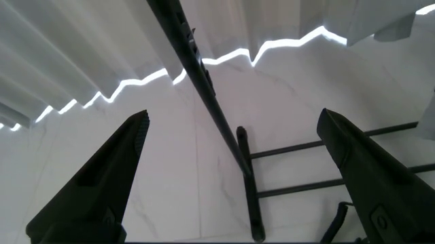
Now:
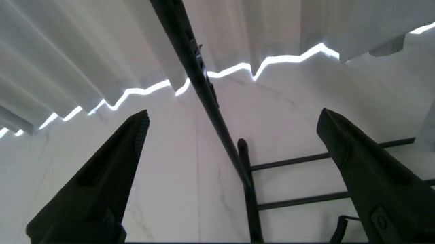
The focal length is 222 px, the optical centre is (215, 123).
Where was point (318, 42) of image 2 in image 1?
[318, 25]
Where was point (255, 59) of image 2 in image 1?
[253, 45]
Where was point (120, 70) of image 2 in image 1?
[115, 59]
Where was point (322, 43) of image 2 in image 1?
[323, 26]
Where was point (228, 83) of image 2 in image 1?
[225, 70]
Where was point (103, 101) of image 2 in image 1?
[99, 93]
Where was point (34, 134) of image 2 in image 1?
[31, 127]
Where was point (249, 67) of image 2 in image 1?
[247, 52]
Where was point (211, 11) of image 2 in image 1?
out of view
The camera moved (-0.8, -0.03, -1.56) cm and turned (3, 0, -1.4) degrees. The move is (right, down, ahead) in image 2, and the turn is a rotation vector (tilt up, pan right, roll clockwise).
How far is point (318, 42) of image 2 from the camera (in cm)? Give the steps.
Same point in image 1: (318, 25)
Lens distortion: small
Without the rotation = (318, 25) rotated by (-3, 0, 1.4) degrees = (318, 41)
Parallax in y = 41 - 42 = -1 px, too small to triangulate
Estimated depth ≈ 109.3 cm
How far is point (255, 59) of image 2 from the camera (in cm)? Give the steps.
Same point in image 1: (253, 45)
Lens distortion: small
Without the rotation = (253, 45) rotated by (-3, 0, 1.4) degrees = (254, 59)
Parallax in x = 254 - 255 = -1 px, too small to triangulate
Estimated depth ≈ 109.3 cm
